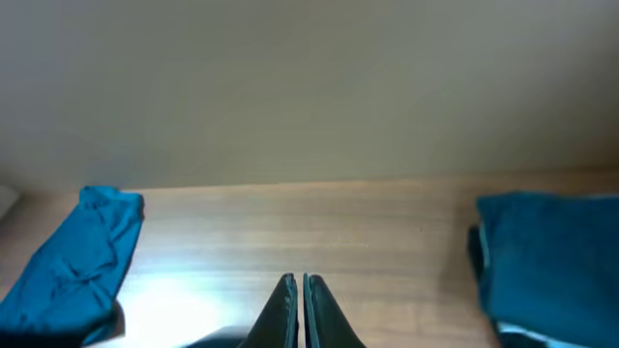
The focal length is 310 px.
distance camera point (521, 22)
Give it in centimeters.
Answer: 42.9 centimeters.
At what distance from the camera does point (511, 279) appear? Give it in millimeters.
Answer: 447 millimeters.
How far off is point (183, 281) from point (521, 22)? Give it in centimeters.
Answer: 74.3 centimeters.
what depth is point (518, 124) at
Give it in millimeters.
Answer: 574 millimeters.
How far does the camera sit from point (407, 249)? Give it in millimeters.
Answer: 614 millimeters.
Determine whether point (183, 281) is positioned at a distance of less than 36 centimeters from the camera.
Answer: No.
